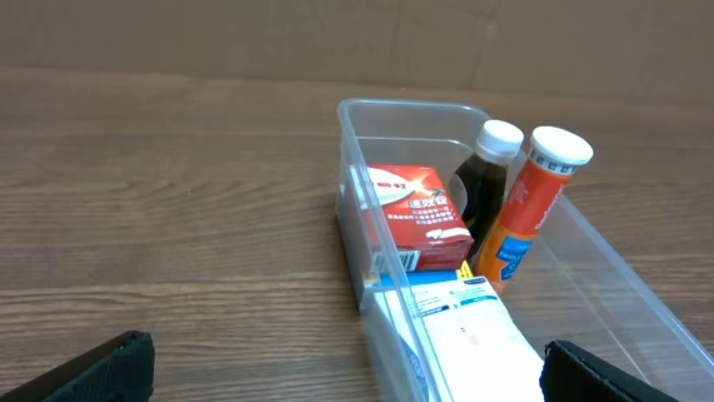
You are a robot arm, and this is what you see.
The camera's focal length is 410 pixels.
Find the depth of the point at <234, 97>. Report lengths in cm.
52.6 cm
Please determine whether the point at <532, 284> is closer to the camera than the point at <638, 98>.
Yep
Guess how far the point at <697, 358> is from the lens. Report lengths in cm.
18.8 cm
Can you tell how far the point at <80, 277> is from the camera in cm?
27.6 cm
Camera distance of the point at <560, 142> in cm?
24.3 cm
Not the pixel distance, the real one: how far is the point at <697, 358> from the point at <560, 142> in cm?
12.6 cm
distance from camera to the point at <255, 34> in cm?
55.6 cm
